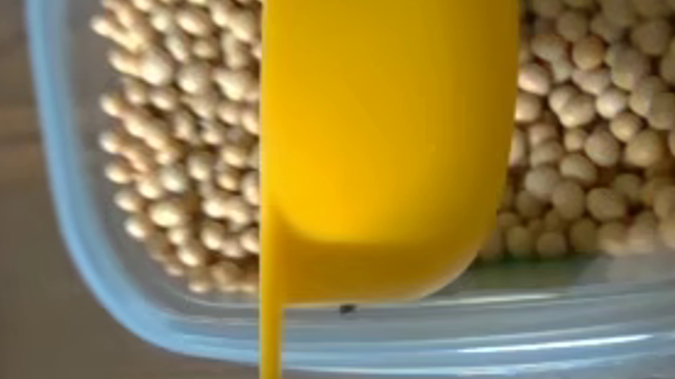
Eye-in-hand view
Which is nearest the camera out of the spot at pixel (375, 233) and the spot at pixel (157, 336)?
Answer:
spot at pixel (375, 233)
Is the spot at pixel (673, 196) more than 26 cm from where the picture was taken? (Y/N)
Answer:
N
How far does the spot at pixel (673, 196) sit from the spot at pixel (500, 333)? Measure in cm. Leave out the unit.
Answer:
3.8
what depth is the spot at pixel (30, 238) at
Measure in cm. Leave out the unit.
Answer:
30.1
